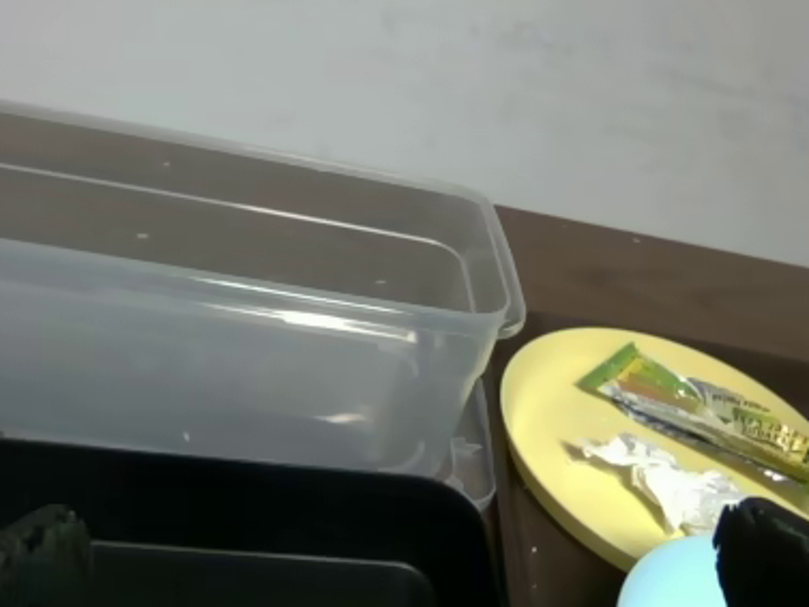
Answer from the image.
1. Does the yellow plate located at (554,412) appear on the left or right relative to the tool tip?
right
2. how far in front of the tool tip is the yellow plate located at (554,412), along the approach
~24.2 centimetres
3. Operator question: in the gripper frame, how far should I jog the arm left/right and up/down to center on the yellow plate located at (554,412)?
right: 8.4 centimetres, down: 15.3 centimetres
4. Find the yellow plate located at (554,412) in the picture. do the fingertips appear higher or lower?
lower
